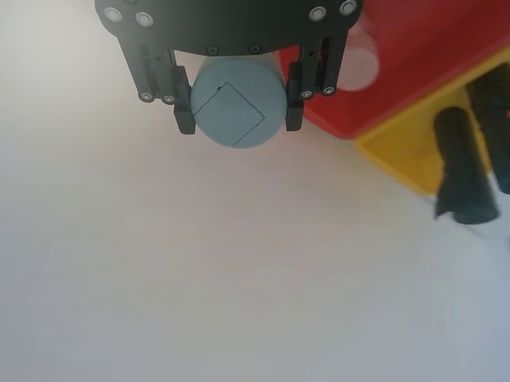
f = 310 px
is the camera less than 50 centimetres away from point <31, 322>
yes
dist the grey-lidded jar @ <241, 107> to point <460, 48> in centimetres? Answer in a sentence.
The vector from the grey-lidded jar @ <241, 107> to point <460, 48> has a length of 25.4 centimetres.
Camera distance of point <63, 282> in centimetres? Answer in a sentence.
Point <63, 282> lies at roughly 23.4 centimetres from the camera.
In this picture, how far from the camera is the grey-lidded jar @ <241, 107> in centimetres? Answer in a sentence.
From the lens, the grey-lidded jar @ <241, 107> is about 15.1 centimetres away.
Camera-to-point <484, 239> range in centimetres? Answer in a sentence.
From where the picture was taken, point <484, 239> is about 65.5 centimetres away.
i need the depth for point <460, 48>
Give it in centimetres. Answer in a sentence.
In this image, the depth of point <460, 48> is roughly 28.5 centimetres.
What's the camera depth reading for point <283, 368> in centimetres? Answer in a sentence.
The camera is separated from point <283, 368> by 32.3 centimetres.
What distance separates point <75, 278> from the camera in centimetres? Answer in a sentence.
From the viewpoint of this photo, point <75, 278> is 24.0 centimetres away.
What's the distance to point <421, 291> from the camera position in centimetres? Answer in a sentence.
The photo places point <421, 291> at a depth of 48.4 centimetres.
